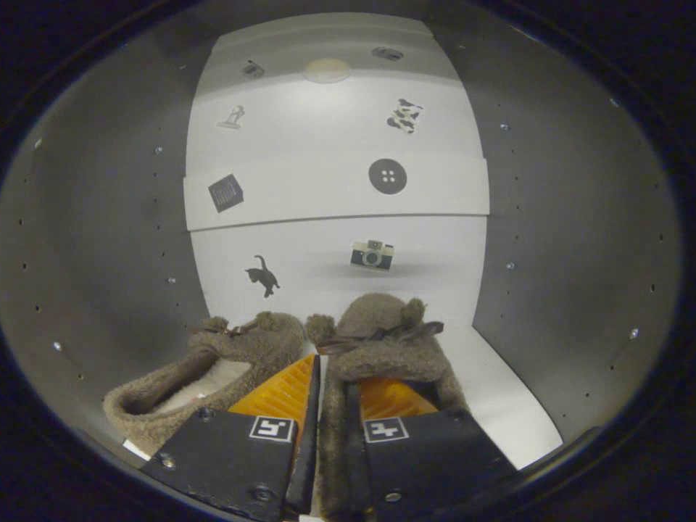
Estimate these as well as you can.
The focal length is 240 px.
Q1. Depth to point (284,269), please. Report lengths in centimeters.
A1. roughly 24.0 cm

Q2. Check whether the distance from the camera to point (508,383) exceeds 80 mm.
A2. yep

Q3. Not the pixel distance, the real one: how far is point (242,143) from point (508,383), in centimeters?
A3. roughly 39.1 cm

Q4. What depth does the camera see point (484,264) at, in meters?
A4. roughly 0.239 m

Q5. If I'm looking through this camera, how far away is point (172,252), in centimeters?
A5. roughly 20.1 cm

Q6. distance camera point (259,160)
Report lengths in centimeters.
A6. roughly 21.4 cm

